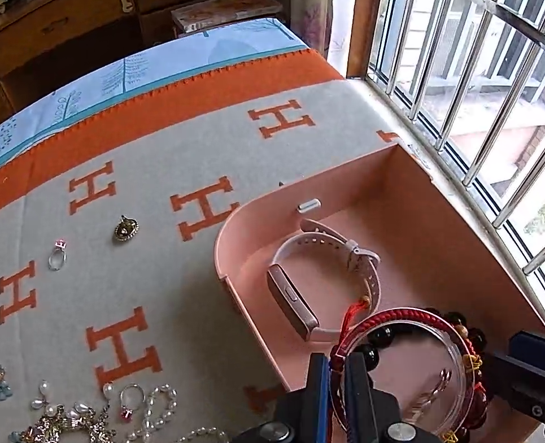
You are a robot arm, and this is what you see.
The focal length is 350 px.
Operator: Is the point at [279, 273] or the point at [528, 346] the nearer one?
Robot: The point at [528, 346].
Operator: camera distance: the point at [417, 245] less than the point at [464, 21]?
Robot: Yes.
Operator: How far back from the lens is the point at [368, 85]?
Robot: 94.1 centimetres.
Operator: Say how far the point at [126, 140] is from the point at [528, 346].
Robot: 34.3 centimetres.
Operator: How much is the distance from the point at [279, 273] to the point at [368, 85]?
Robot: 91.0 centimetres.
Operator: How far from the point at [464, 21] is the point at [417, 245]?
Robot: 63.8 centimetres.
